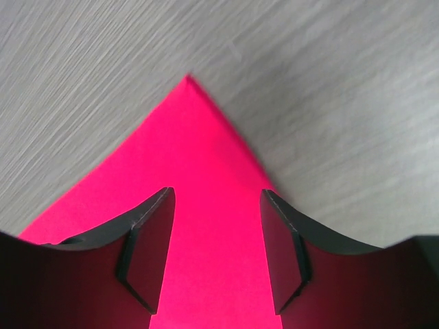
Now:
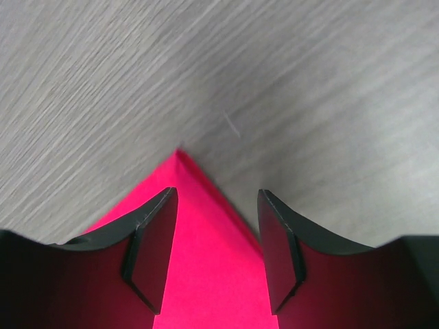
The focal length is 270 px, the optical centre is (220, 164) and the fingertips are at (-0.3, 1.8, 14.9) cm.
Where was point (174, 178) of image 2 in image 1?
[185, 102]
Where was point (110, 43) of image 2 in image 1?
out of view
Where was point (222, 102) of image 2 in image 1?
[226, 29]
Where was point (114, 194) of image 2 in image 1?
[131, 122]
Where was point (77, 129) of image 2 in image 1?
[102, 64]
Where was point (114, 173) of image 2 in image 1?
[132, 102]
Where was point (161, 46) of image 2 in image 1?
out of view
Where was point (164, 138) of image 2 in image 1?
[177, 66]
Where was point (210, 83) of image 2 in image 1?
[216, 13]
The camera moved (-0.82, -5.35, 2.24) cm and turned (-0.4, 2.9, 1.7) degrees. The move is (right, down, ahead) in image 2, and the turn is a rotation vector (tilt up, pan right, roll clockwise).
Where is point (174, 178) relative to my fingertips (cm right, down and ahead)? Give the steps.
In image 1: (185, 102)
Lens distortion: small
With the camera's turn undone = (185, 102) rotated by (0.4, -2.9, -1.7) degrees = (169, 101)
Shift in y = 101 - 178 = -77 px
Pixels from centre = 101 - 164 = -63 px
Depth = (focal length * move down - pixels from centre * move ahead) / shift = (270 * (-5.35) - (-63) * 2.24) / (-77) = (-1444.5 - (-141.12)) / (-77) = -1303.38 / (-77) = 16.9 cm
Right of the camera = (x - centre x) * depth / focal length = (174 - 220) * 16.9 / 270 = -2.9 cm
Down from the camera = (y - centre y) * depth / focal length = (178 - 164) * 16.9 / 270 = 0.9 cm
From the fingertips = (right, down, depth) - fingertips = (-2.9, 0.9, 16.9) - (-0.3, 1.8, 14.9) = (-2.6, -0.9, 2.0) cm
Between the fingers? no
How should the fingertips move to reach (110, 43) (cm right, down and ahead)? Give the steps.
In image 1: out of view, so can't triangulate
Depth ≈ 16.0 cm
Right of the camera ≈ -6.6 cm
Down from the camera ≈ -7.3 cm
From the fingertips = (right, down, depth) - fingertips = (-6.6, -7.3, 16.0) - (-0.3, 1.8, 14.9) = (-6.3, -9.1, 1.1) cm
Between the fingers? no
